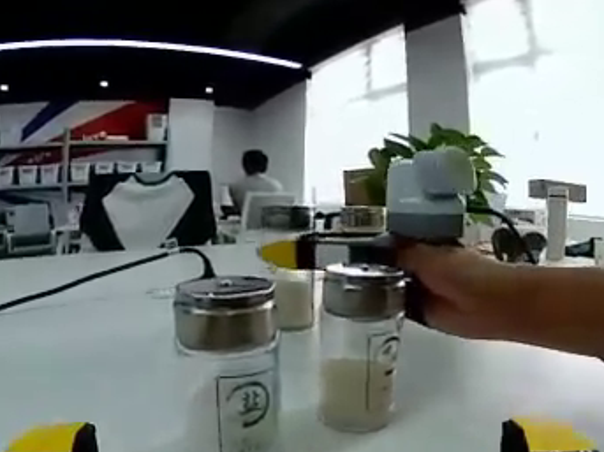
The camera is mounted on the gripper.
Which sits in front relative to the camera, the point at x=224, y=408 or the point at x=464, y=87? the point at x=224, y=408
Does the point at x=576, y=449 or the point at x=333, y=167 sit farther from the camera? the point at x=333, y=167
Guess how far the point at x=418, y=437 is from the lens. [metres] 0.172 meters
